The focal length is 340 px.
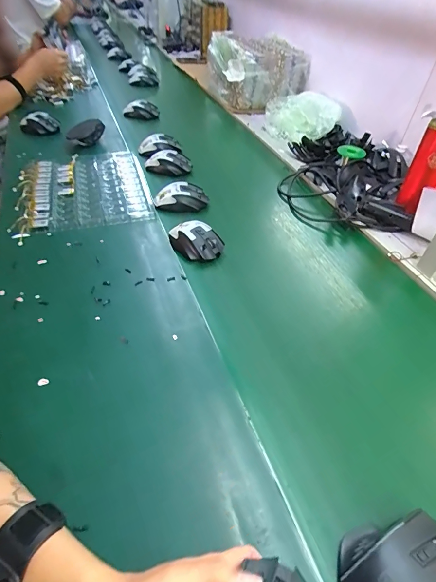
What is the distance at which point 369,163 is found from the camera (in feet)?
2.923

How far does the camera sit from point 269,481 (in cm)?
36.6

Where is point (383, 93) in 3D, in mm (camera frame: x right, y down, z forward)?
(565, -674, 1180)

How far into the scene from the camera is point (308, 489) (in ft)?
2.950

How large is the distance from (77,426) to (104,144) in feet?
2.620

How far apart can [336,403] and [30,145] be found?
104.7cm

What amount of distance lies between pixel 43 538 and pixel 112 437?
0.149 meters

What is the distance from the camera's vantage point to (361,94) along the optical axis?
1.214 metres

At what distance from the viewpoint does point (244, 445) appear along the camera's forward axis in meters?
0.398

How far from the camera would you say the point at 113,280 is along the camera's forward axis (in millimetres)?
570

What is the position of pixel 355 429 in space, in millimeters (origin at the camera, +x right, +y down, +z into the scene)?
(354, 357, 889)

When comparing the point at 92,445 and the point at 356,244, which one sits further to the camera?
the point at 356,244

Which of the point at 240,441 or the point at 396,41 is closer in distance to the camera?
the point at 240,441

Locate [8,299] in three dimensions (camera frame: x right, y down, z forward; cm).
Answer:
(-32.1, 1.3, 52.8)

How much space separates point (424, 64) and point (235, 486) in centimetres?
133.1

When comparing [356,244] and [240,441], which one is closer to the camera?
[240,441]

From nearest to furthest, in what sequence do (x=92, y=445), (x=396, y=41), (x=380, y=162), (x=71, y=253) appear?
(x=92, y=445)
(x=71, y=253)
(x=380, y=162)
(x=396, y=41)

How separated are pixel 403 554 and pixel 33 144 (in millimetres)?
1064

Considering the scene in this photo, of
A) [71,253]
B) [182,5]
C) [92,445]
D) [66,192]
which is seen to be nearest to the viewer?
[92,445]

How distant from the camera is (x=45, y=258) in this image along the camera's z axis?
0.593m

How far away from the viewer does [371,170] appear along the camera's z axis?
889 mm

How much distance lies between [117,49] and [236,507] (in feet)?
5.995

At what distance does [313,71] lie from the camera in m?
1.226
